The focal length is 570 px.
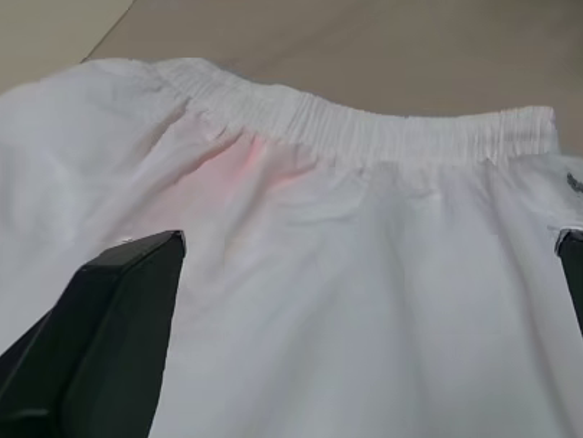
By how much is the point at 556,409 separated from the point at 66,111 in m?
0.28

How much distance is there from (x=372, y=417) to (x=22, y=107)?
25.5 cm

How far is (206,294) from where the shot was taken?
0.23 m

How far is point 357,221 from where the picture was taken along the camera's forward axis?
9.74 inches

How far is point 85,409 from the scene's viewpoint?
66 mm

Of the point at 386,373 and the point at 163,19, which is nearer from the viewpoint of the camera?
the point at 386,373

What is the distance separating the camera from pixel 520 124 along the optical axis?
0.856 feet

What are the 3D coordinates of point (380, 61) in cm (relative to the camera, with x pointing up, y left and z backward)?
(9.9, -5.6, -35.3)

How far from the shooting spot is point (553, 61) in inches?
13.10

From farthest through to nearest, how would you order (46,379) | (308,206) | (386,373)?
(308,206)
(386,373)
(46,379)

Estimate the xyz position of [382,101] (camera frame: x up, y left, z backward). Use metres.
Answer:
(0.069, -0.053, -0.328)

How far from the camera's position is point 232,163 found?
282mm

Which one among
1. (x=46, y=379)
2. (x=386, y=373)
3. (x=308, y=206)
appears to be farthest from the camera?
(x=308, y=206)

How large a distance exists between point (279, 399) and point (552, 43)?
0.921ft

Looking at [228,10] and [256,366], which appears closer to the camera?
[256,366]

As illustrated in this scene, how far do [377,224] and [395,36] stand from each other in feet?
0.57

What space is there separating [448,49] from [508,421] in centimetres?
24.2

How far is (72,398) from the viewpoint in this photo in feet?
0.21

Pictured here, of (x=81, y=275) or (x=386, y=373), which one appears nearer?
(x=81, y=275)

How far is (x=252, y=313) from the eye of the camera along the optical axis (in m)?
0.22

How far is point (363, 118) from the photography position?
0.29 metres

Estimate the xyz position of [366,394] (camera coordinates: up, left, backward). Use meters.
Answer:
(-0.062, -0.027, -0.198)

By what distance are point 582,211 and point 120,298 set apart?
209mm
